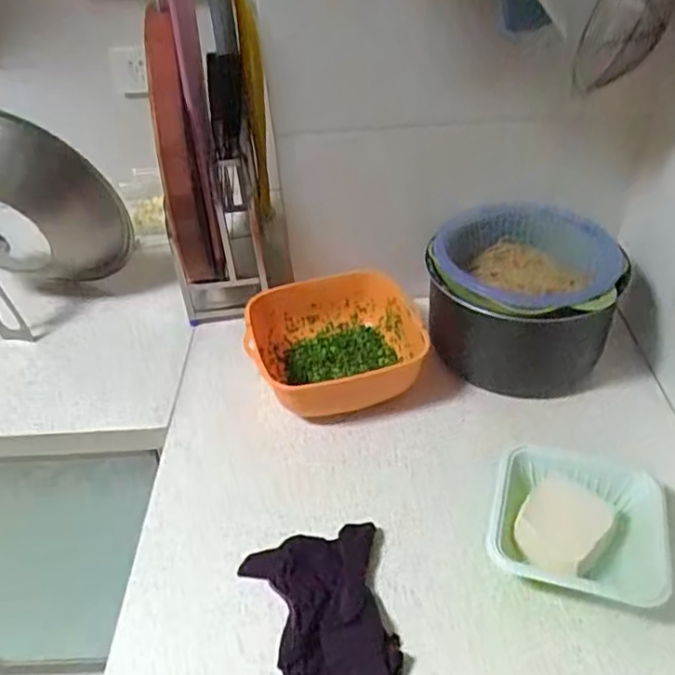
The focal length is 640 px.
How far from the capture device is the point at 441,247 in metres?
0.798

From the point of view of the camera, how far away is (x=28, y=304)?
0.999 metres

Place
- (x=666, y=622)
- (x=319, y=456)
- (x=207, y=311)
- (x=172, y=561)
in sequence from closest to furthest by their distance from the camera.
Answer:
(x=666, y=622) < (x=172, y=561) < (x=319, y=456) < (x=207, y=311)

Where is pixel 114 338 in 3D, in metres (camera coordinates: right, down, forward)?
(-0.318, 0.002, 0.909)

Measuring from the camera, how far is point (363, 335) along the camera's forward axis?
2.774 ft

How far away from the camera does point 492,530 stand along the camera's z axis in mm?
610

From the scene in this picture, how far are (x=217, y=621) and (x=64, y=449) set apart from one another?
33.1 centimetres

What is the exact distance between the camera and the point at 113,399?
81.9 cm

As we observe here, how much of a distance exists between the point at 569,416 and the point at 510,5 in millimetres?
425

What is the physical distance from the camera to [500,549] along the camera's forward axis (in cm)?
57.2

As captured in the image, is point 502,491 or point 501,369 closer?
point 502,491

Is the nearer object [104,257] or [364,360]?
[364,360]

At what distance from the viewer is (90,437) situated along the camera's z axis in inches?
30.78

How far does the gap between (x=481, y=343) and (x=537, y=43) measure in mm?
330

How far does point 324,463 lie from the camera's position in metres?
0.713

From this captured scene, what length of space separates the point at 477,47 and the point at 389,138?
446 millimetres

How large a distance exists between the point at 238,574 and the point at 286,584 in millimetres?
52

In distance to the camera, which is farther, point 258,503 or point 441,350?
point 441,350

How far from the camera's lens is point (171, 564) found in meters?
0.627

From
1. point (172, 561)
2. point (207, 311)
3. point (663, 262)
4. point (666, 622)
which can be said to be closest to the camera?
point (666, 622)

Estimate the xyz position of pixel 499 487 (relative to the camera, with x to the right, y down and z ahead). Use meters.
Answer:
(0.164, 0.152, 0.644)

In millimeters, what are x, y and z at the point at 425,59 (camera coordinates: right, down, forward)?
(106, -336, 771)

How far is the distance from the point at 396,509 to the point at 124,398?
0.385m
